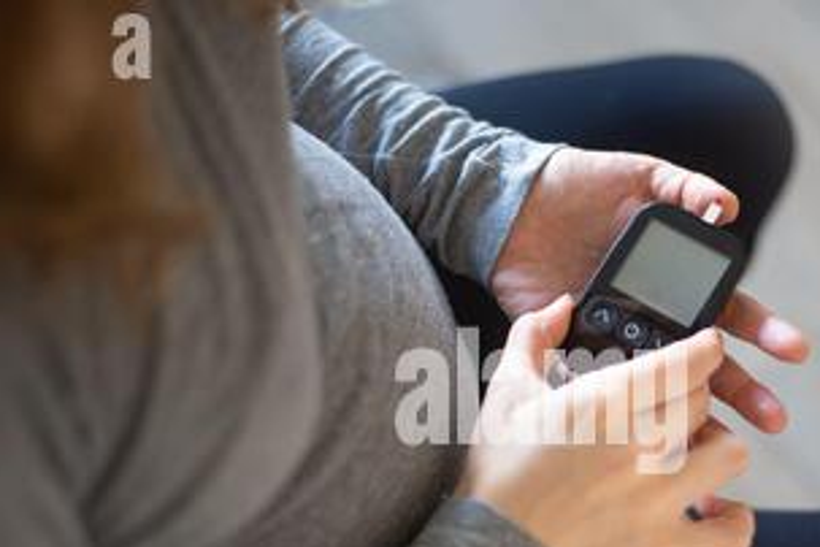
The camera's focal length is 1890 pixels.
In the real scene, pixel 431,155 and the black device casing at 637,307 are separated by 10 centimeters, point to point.
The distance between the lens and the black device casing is 71 centimeters.
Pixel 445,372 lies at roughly 65 centimeters from the camera.
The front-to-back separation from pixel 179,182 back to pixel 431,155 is 21 centimeters.
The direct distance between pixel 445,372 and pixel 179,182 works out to 15 centimeters.
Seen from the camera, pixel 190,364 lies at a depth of 51 centimeters.
